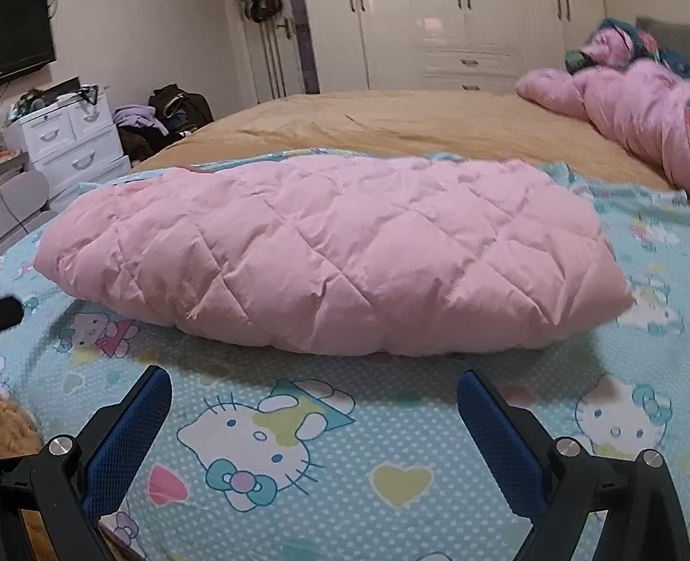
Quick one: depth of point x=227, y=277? 0.253 m.
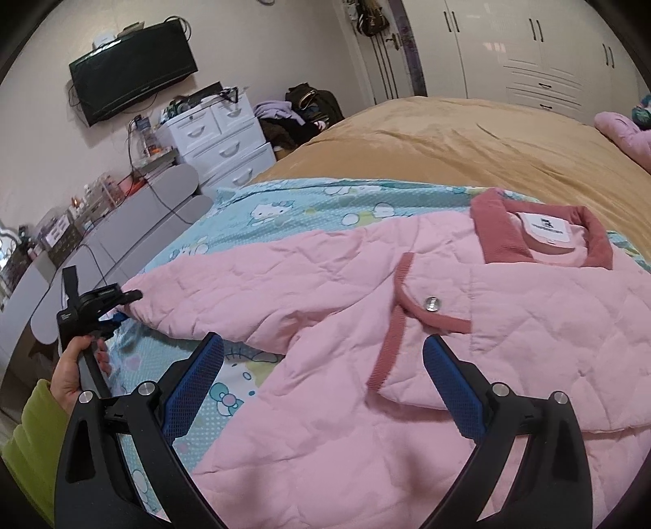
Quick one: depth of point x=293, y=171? 0.634 m.
